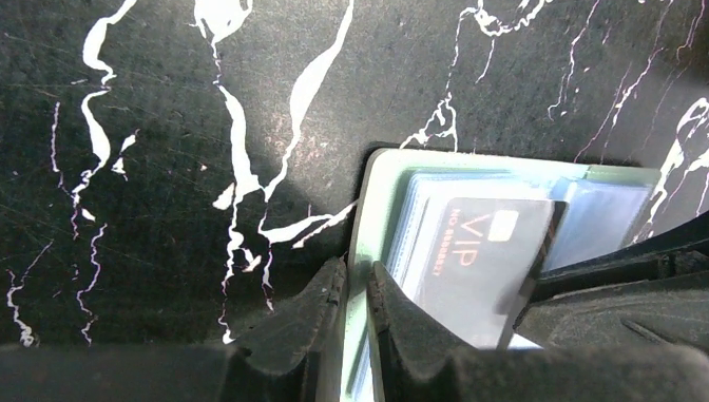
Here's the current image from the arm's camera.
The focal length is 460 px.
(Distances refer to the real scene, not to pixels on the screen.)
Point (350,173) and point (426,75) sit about 0.036 meters from each other.
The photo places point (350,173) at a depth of 0.136 meters.
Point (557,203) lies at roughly 0.173 meters from the camera.
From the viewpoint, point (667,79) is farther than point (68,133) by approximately 0.091 meters.
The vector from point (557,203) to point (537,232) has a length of 0.014 meters.
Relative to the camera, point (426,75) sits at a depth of 0.134 meters.
